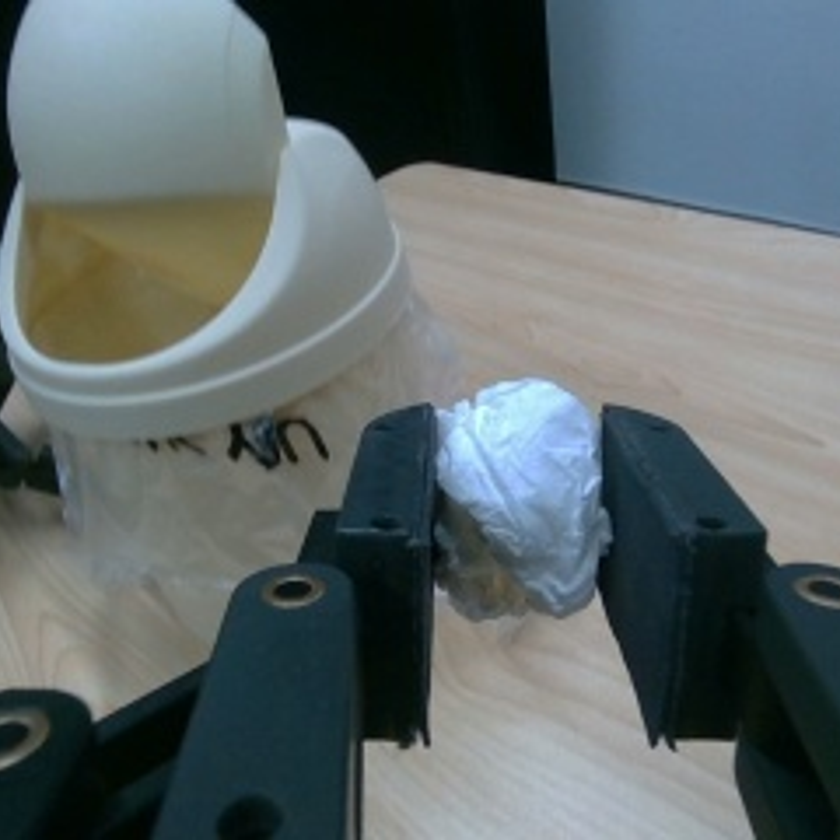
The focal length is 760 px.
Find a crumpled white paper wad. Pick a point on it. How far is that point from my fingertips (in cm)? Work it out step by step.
Where the fingertips would meet: pixel (513, 463), depth ≈ 11.2 cm
Crumpled white paper wad: pixel (519, 488), depth ≈ 9.2 cm
Forward = object depth - fingertip depth = 9.2 - 11.2 = -2.0 cm
Right of the fingertips ≈ -0.1 cm
Down from the fingertips ≈ 0.2 cm
Total distance = √(forward² + right² + down²) = √((-2.0)² + (-0.1)² + 0.2²) = 2.0 cm
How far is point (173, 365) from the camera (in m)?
0.207
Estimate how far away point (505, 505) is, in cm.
9.2
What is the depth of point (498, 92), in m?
1.609
